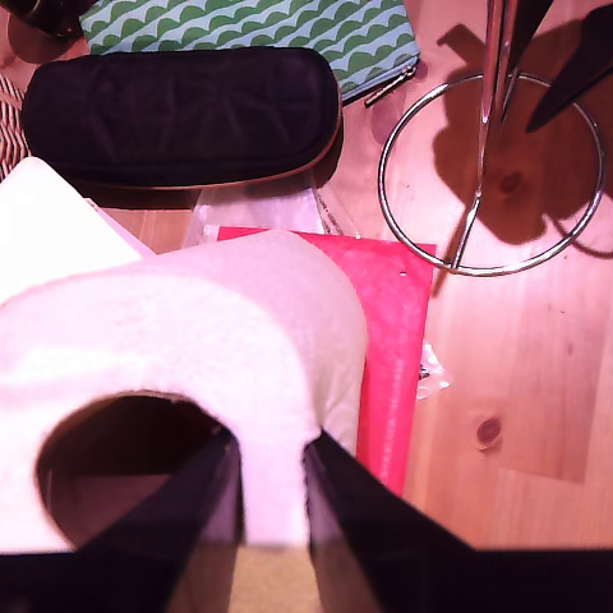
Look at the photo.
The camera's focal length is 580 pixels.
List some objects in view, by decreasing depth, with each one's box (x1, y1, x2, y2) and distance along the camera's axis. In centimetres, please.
1. clear plastic bag: [184, 171, 359, 248], 42.1 cm
2. green patterned pouch: [80, 0, 419, 102], 39.9 cm
3. red envelope: [218, 227, 433, 496], 39.0 cm
4. clear plastic bag: [416, 341, 452, 400], 37.7 cm

